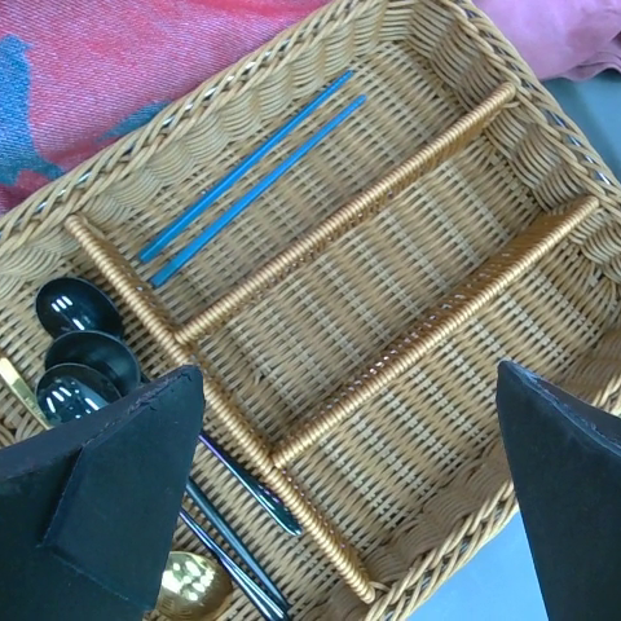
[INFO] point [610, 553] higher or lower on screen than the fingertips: lower
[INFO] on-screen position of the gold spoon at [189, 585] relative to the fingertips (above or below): below
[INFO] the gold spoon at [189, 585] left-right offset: 91 millimetres to the left
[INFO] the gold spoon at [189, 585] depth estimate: 291 millimetres
